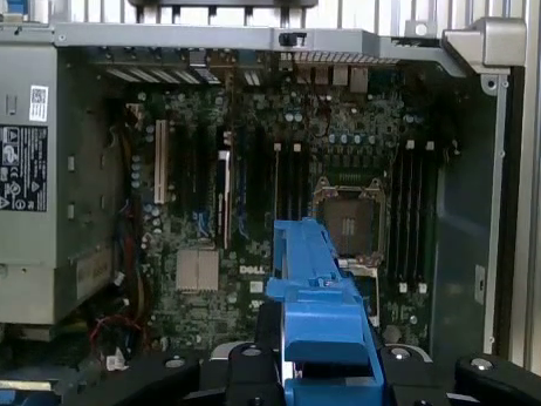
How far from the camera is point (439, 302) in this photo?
0.487m

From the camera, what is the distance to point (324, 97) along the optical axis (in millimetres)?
478

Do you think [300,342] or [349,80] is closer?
[300,342]

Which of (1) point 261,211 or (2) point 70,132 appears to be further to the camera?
(1) point 261,211

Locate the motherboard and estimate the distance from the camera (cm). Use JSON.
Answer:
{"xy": [251, 174], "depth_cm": 49.0}

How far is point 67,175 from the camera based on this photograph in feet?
1.195

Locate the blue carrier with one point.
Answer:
(322,291)

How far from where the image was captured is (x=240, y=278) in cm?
50.4

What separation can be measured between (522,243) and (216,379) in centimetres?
50.6

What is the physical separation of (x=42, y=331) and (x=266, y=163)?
264mm

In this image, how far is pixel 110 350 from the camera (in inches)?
18.17

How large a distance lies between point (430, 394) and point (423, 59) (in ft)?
0.984

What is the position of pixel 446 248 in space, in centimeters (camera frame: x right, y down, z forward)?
(17.9, 4.5, 47.1)

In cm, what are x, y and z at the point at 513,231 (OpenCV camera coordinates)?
(18.8, 2.2, 35.7)

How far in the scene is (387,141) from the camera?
486 mm

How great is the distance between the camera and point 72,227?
379mm

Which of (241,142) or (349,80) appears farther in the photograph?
(241,142)

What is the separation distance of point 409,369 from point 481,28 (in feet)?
1.006

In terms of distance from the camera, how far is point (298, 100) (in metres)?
0.480
